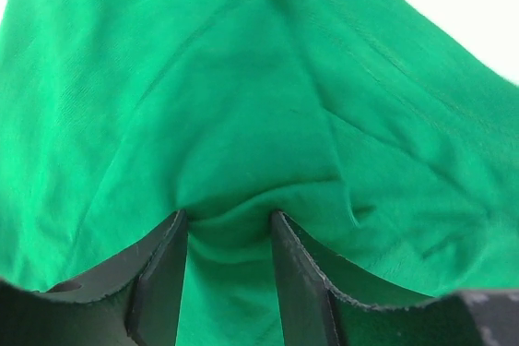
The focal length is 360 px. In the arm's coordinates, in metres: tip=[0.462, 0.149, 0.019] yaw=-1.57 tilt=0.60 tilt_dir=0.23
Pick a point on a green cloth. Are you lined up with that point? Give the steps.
Green cloth: at (233, 85)
Where the gripper would land if lowered straight down: (227, 220)
Error right in the picture ≈ 0.002 m
Error up in the picture ≈ 0.054 m
Picture right, in the arm's axes = (cos(yaw), sin(yaw)) = (cos(-1.57), sin(-1.57)) = (0.001, -1.000)
Picture up, in the arm's axes = (-sin(yaw), cos(yaw)) = (1.000, 0.001)
Move = error right × picture right + error up × picture up = 0.002 × (0.001, -1.000) + 0.054 × (1.000, 0.001) = (0.054, -0.002) m
New position = tip + move = (0.462, 0.149) + (0.054, -0.002) = (0.516, 0.147) m
Distance to move = √(0.054² + (-0.002)²) = 0.054 m
Lined up (within 0.02 m)? 0.054 ≥ 0.02, so no
